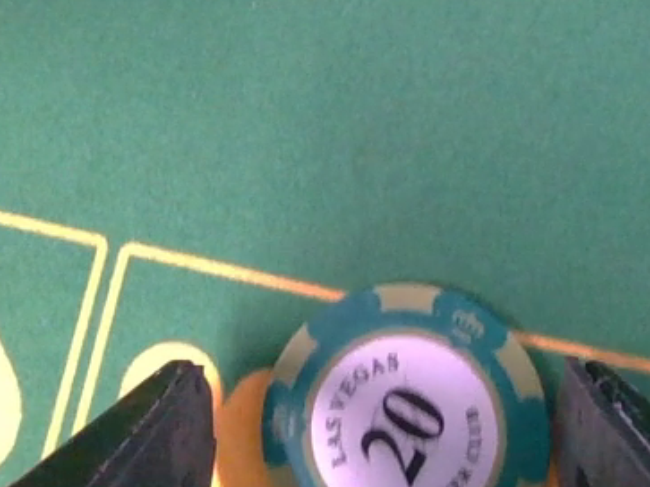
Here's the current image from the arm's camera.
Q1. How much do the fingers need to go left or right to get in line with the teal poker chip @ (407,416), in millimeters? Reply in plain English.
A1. To be in line with the teal poker chip @ (407,416), the fingertips should slide 3 mm right.

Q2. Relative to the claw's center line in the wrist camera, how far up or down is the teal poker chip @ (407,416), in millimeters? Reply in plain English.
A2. Looking through the wrist camera, the vertical separation between the gripper's forward line and the teal poker chip @ (407,416) is 1 mm down.

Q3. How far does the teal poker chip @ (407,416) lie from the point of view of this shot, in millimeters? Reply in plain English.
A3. Seen from the camera, the teal poker chip @ (407,416) lies at a depth of 95 mm.

